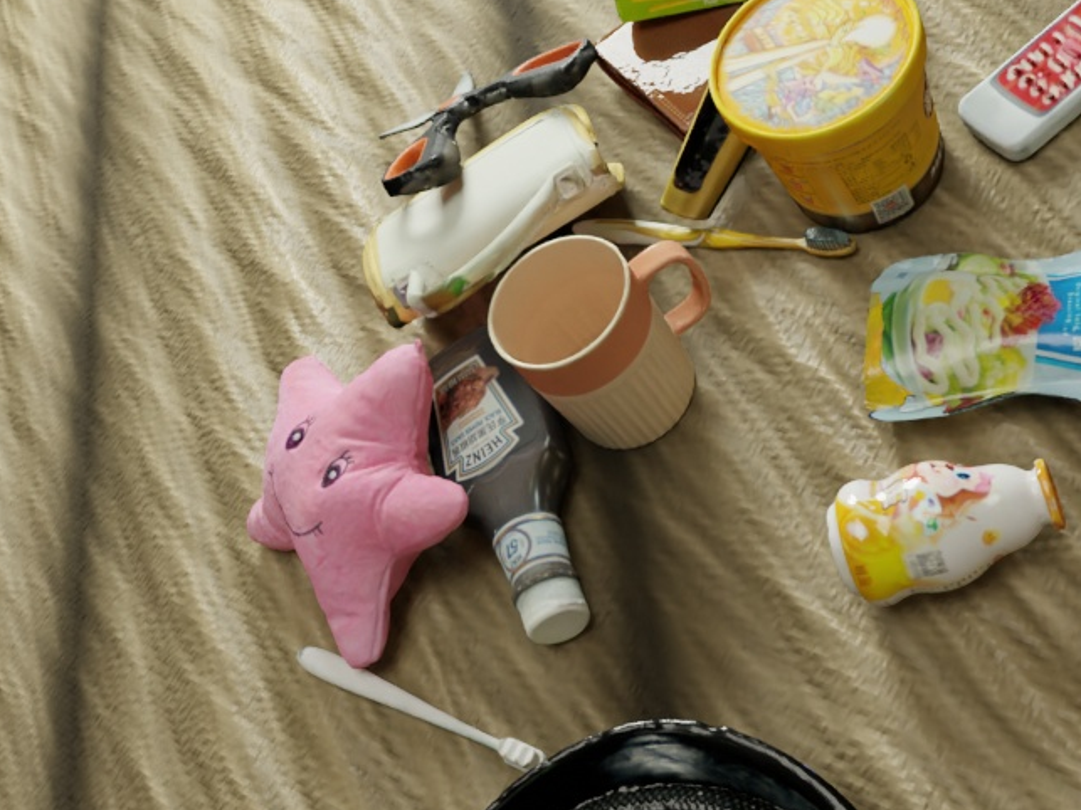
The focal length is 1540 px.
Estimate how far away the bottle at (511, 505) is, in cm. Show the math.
Edges: (443, 348), (590, 623)
True size across the line of sight ≈ 17.8 cm
Size in pixels = sqrt((590 - 443)^2 + (623 - 348)^2) = 312 px
Distance = focal length * true size / size in pixels = 1540 * 17.8 / 312 = 87.9 cm
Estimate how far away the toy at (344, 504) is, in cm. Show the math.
Edges: (367, 367), (367, 668)
True size across the line of sight ≈ 17.5 cm
Size in pixels = 668 - 367 = 301 px
Distance = focal length * true size / size in pixels = 1540 * 17.5 / 301 = 89.5 cm
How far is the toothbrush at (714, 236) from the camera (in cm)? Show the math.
Edges: (572, 231), (855, 243)
True size across the line of sight ≈ 17.0 cm
Size in pixels = sqrt((855 - 572)^2 + (243 - 231)^2) = 283 px
Distance = focal length * true size / size in pixels = 1540 * 17.0 / 283 = 92.5 cm
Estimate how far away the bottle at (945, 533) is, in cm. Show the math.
Edges: (832, 556), (1056, 491)
True size across the line of sight ≈ 11.3 cm
Size in pixels = sqrt((1056 - 832)^2 + (556 - 491)^2) = 233 px
Distance = focal length * true size / size in pixels = 1540 * 11.3 / 233 = 74.7 cm
